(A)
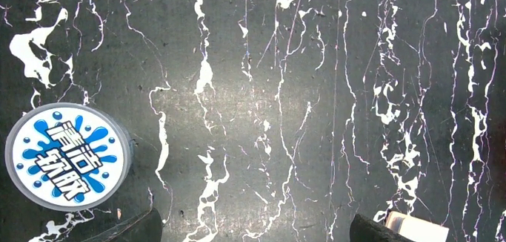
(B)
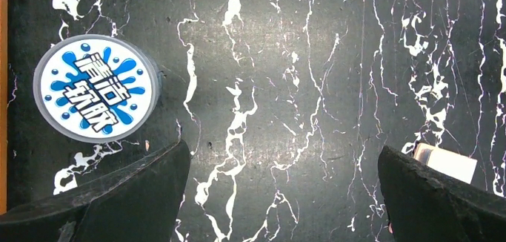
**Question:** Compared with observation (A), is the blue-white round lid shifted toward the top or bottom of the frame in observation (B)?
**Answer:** top

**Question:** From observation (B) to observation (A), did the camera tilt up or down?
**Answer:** up

